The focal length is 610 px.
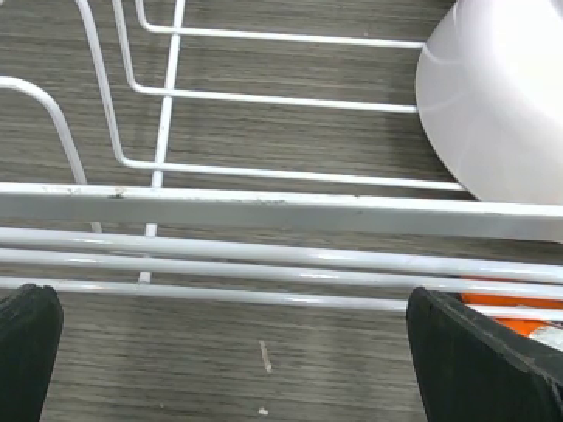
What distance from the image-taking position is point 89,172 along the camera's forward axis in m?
0.224

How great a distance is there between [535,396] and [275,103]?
0.175 m

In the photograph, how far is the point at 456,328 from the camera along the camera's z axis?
122 mm

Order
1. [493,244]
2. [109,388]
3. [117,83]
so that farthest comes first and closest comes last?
[117,83] → [493,244] → [109,388]

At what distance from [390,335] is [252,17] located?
0.485ft

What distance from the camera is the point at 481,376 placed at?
0.109 meters

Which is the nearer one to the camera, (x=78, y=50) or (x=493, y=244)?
(x=493, y=244)

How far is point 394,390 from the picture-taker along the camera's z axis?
0.647ft

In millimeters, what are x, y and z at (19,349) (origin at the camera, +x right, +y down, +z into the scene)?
(-54, 28, 120)

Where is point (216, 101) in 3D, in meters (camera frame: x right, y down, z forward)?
(-0.026, -0.043, 0.243)

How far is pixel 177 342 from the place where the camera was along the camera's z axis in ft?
0.653

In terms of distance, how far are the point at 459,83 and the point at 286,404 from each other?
11.6 centimetres

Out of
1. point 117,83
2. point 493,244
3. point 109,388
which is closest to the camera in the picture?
point 109,388

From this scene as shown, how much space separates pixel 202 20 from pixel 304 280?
12.8cm

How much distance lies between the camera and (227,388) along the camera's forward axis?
0.193 m

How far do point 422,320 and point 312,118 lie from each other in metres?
0.118

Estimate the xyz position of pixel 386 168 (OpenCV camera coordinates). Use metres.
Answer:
(0.040, -0.016, 0.235)

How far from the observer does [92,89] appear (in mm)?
241

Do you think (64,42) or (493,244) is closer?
(493,244)

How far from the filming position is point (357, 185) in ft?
0.751

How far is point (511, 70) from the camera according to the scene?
181 mm

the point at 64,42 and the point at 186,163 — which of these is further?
the point at 64,42
